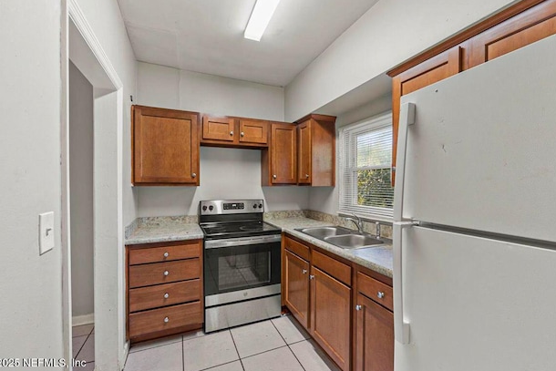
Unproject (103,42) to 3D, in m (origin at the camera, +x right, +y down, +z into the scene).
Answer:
(-1.02, -0.84, 1.41)

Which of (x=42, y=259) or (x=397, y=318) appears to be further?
(x=397, y=318)

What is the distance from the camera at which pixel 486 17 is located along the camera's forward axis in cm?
112

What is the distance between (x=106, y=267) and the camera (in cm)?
168

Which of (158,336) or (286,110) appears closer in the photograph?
(158,336)

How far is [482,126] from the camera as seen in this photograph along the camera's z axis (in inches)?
25.9

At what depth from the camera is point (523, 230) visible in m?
0.58

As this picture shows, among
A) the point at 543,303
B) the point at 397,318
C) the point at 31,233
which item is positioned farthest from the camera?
the point at 397,318

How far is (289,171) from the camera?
2.91 metres

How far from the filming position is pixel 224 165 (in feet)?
9.68

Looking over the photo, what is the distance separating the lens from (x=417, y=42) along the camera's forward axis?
1.45 m

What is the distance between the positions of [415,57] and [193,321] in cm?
264

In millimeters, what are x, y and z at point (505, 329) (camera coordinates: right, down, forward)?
(572, 363, 609)

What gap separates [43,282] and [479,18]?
2035 mm

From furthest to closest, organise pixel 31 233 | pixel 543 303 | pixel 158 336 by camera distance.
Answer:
pixel 158 336, pixel 31 233, pixel 543 303

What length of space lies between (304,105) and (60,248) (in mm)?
2453

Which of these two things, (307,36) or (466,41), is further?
(307,36)

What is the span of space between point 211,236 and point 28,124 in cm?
166

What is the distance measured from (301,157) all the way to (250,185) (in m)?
0.75

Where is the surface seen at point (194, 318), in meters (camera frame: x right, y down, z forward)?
(-0.75, 1.19, 2.16)

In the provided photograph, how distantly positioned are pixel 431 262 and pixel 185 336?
221 cm

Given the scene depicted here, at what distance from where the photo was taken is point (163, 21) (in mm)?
1941

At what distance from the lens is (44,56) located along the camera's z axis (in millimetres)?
744
